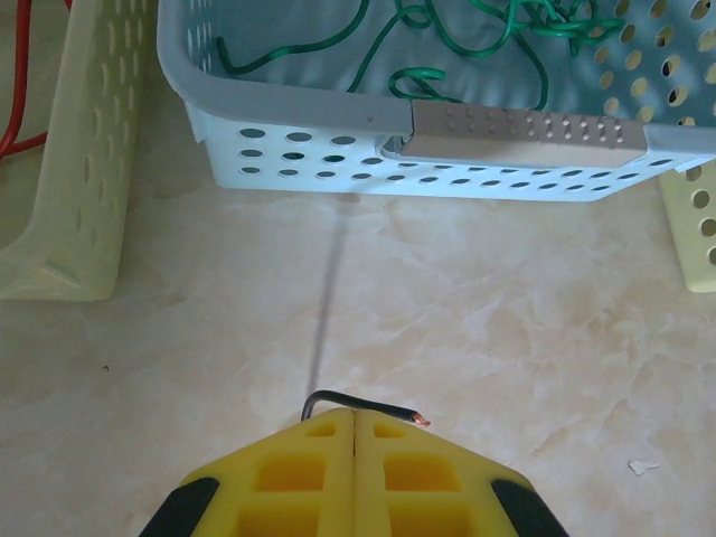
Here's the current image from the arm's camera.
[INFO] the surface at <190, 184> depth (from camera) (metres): 0.185
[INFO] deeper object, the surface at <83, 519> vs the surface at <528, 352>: surface at <528, 352>
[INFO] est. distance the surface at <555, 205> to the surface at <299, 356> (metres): 0.151
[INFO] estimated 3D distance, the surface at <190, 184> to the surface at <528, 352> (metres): 0.169
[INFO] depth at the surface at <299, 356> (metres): 0.180
